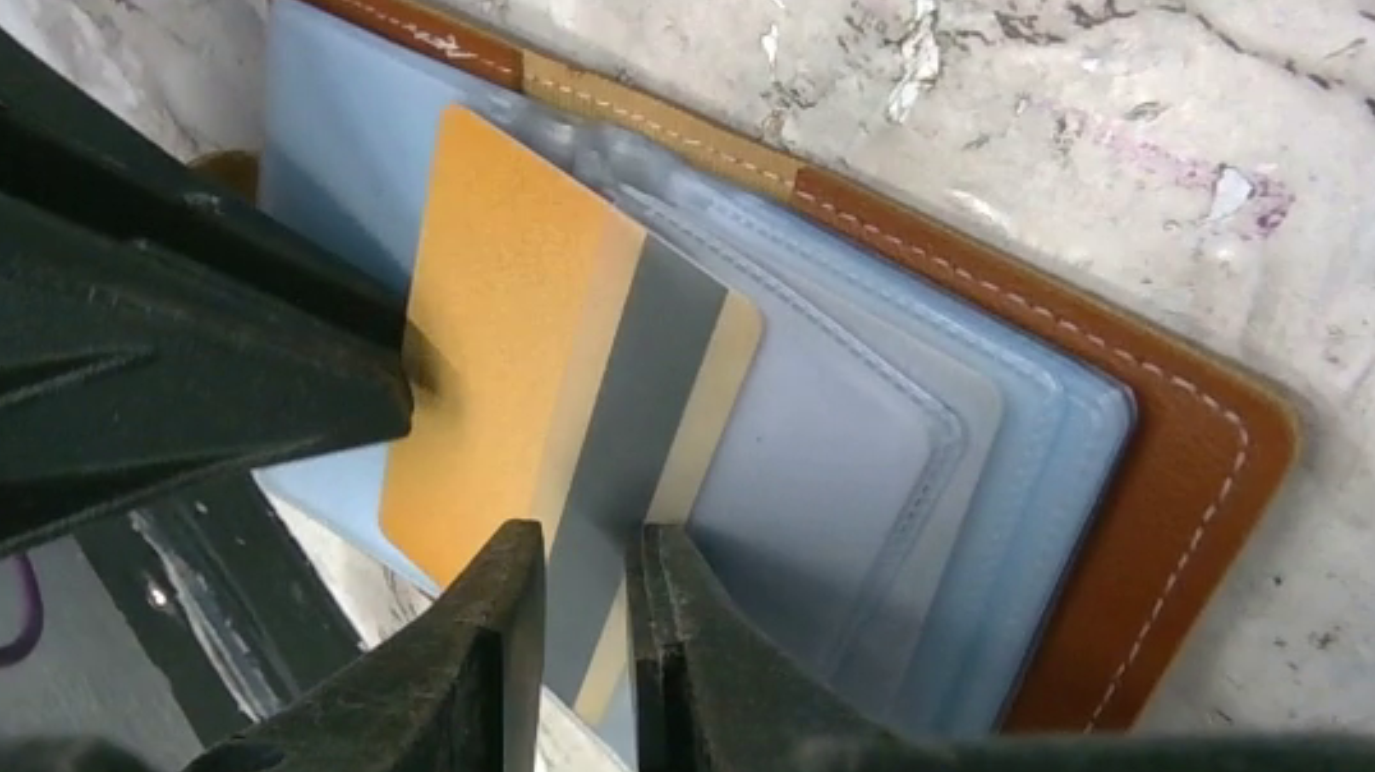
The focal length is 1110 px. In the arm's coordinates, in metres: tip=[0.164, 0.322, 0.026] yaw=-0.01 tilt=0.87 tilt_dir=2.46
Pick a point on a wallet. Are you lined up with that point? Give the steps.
Wallet: pixel (998, 466)
Going straight down, the gripper lands at: (621, 524)
Offset right in the picture ≈ 0.053 m
Offset up in the picture ≈ 0.025 m
Picture right, in the arm's axes = (cos(yaw), sin(yaw)) = (cos(-0.01), sin(-0.01)) = (1.000, -0.010)
Picture up, in the arm's axes = (-sin(yaw), cos(yaw)) = (0.010, 1.000)
Move = offset right × picture right + offset up × picture up = 0.053 × (1.000, -0.010) + 0.025 × (0.010, 1.000) = (0.053, 0.024) m
New position = tip + move = (0.164, 0.322) + (0.053, 0.024) = (0.217, 0.346) m
Distance to move = √(0.053² + 0.024²) = 0.058 m
Lined up (within 0.02 m)? 0.058 ≥ 0.02, so no
